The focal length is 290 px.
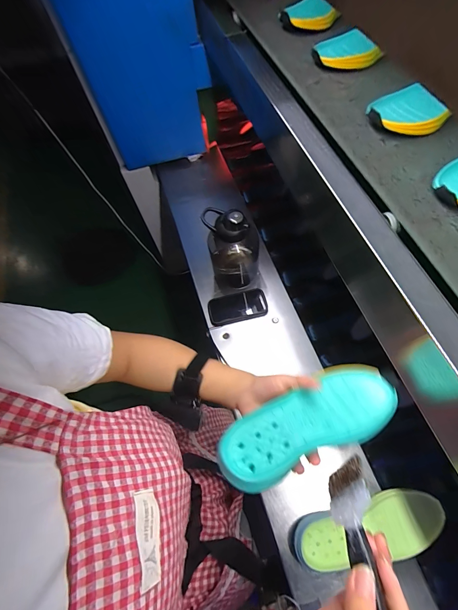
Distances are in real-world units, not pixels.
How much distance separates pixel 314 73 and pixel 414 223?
371mm

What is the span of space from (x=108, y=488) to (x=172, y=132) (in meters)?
1.377

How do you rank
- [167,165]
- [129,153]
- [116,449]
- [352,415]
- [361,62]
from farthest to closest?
[129,153], [167,165], [361,62], [352,415], [116,449]

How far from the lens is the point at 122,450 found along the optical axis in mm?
255

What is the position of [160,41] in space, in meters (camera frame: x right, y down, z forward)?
(-0.169, -0.672, 0.808)

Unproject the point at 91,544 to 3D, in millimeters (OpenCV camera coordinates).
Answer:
(-93, 164, 197)

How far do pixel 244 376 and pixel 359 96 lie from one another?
1.654 ft

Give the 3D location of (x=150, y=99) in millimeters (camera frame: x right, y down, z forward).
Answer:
(-273, -728, 1118)

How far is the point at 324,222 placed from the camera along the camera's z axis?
0.882m

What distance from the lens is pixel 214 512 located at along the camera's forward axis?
0.402 m

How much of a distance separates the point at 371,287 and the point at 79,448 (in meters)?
0.712

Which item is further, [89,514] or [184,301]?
[184,301]

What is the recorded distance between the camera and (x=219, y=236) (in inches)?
27.65

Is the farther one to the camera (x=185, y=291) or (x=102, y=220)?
(x=185, y=291)

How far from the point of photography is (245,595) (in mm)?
533

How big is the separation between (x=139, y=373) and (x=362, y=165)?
1.413ft

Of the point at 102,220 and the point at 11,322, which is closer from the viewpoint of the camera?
the point at 11,322

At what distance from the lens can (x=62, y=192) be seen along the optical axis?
4.999 ft

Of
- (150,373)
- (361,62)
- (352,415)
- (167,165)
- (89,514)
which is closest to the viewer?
(89,514)

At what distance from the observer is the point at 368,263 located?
74.5 centimetres

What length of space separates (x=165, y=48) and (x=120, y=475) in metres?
1.024

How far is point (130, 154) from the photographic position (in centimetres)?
145.3

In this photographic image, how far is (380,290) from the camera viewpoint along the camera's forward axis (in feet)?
2.344
